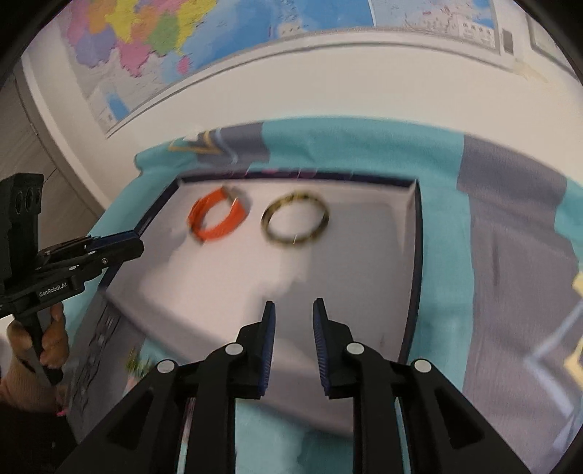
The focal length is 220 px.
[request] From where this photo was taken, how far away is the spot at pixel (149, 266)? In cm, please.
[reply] 22.1 centimeters
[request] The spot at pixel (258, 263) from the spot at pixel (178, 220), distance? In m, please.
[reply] 0.145 meters
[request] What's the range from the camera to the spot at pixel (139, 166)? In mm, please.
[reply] 456 millimeters
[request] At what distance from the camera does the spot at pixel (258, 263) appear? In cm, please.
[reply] 18.4 centimeters
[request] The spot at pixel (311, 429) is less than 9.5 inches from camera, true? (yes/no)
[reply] yes
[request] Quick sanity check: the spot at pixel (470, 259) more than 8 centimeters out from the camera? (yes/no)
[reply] yes
